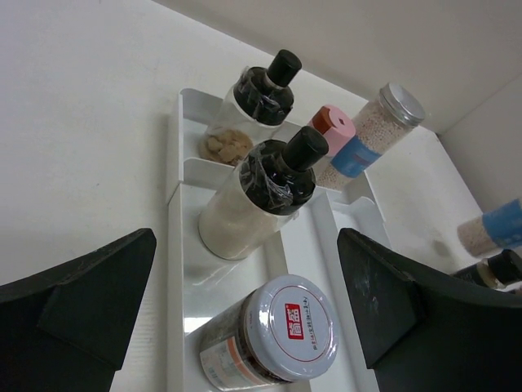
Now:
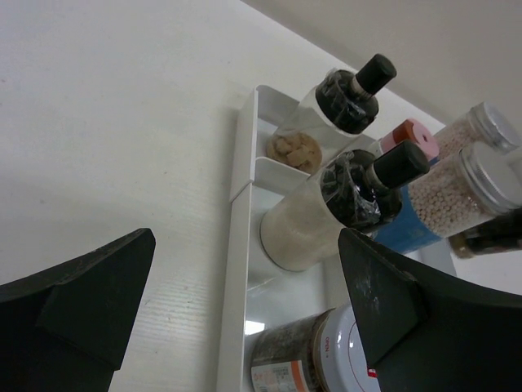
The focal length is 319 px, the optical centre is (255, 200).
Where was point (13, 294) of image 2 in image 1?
on the gripper
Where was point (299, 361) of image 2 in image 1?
[233, 337]
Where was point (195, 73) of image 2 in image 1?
[120, 83]
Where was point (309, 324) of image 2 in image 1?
[240, 303]
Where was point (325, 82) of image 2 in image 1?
[240, 81]
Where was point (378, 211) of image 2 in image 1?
[290, 194]
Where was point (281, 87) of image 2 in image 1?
[211, 87]
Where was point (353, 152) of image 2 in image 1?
[264, 143]
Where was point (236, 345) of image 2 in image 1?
[179, 335]
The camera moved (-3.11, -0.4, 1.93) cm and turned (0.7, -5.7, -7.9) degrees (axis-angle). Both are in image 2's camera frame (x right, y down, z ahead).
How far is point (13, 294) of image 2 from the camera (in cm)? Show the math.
In image 1: it moves with the camera, so can't triangulate
Depth by eye ≈ 7.4 cm
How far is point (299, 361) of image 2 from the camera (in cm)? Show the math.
In image 1: (233, 337)
Lens distortion: small
Without the rotation = (233, 337) rotated by (-0.7, 5.7, 7.9) degrees = (246, 339)
Parallax in x = 246 - 299 = -53 px
Pixels from centre = 246 - 255 = -9 px
Depth = (focal length · move right - pixels from centre · move ahead) / parallax = (319 · (-3.11) - (-9) · 1.93) / (-53) = (-992.09 - (-17.37)) / (-53) = -974.72 / (-53) = 18.4 cm
